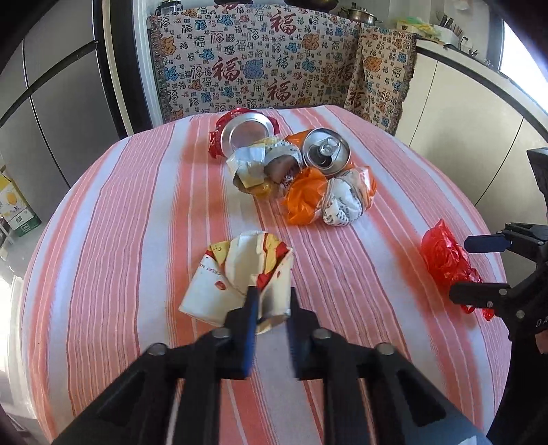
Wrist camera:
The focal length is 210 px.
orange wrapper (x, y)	(305, 195)
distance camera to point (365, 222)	18.8cm
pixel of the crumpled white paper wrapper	(236, 270)
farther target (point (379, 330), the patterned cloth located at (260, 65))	the patterned cloth located at (260, 65)
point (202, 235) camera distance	17.6cm
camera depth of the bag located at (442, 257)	13.4cm
